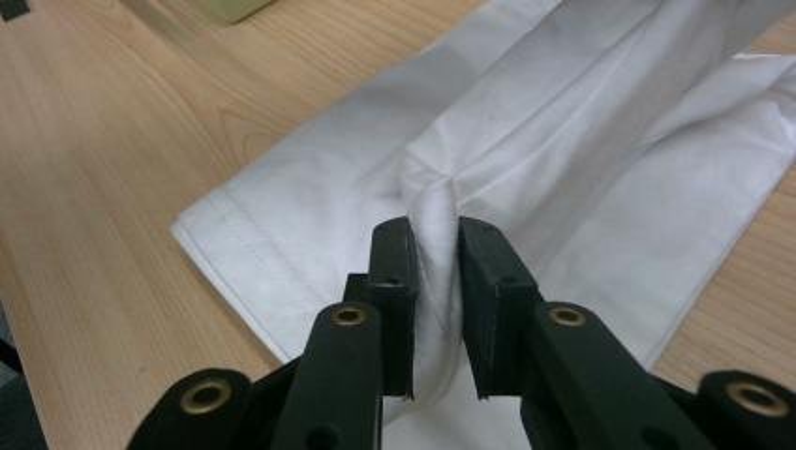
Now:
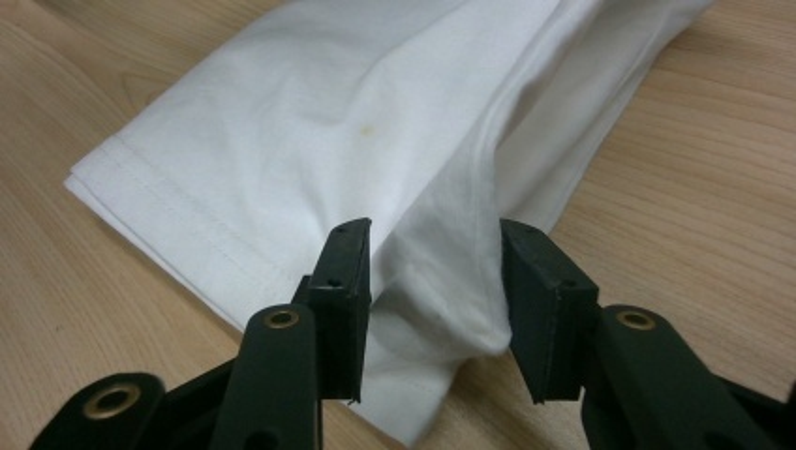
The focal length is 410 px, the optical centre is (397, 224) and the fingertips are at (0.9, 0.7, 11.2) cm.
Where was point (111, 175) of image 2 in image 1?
[216, 228]
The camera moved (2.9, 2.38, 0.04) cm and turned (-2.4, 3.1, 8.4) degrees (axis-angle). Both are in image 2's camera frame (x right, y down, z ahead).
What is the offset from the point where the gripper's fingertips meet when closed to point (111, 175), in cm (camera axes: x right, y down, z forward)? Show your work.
Match in image 1: (216, 228)
Lens distortion: small
Without the rotation = (216, 228) rotated by (2.4, -3.1, -8.4) degrees = (190, 239)
Disparity in x = 190 - 111 = 79 px
Pixels from centre = 190 - 397 = -207 px
Depth = (focal length * move right - pixels from centre * move ahead) / disparity = (410 * 2.9 - (-207) * 0.04) / 79 = (1189 - (-8.28)) / 79 = 1197.28 / 79 = 15.2 cm
Right of the camera = (x - centre x) * depth / focal length = (111 - 397) * 15.2 / 410 = -10.6 cm
Down from the camera = (y - centre y) * depth / focal length = (175 - 224) * 15.2 / 410 = -1.8 cm
From the fingertips = (right, down, depth) - fingertips = (-10.6, -1.8, 15.2) - (0.9, 0.7, 11.2) = (-11.5, -2.5, 4.0) cm
Would closing now pinch that exact spot? no
